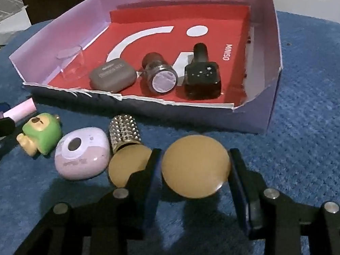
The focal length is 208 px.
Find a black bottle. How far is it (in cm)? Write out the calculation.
Position in the image: (203, 74)
Edges: (184, 72), (219, 69)
Size in the image = sqrt((219 - 184)**2 + (72 - 69)**2) = 35 px
Physical size ~ 3.3 cm
Distance = focal length * physical size / size in the image = 208 * 3.3 / 35 = 19.6 cm
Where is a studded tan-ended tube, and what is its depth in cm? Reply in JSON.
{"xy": [125, 138], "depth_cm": 14.6}
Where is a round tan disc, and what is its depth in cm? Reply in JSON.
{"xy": [196, 167], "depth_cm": 10.8}
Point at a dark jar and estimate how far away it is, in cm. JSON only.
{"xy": [159, 77], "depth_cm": 19.6}
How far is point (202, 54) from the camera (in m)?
0.225
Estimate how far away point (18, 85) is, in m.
0.263
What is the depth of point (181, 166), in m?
0.109
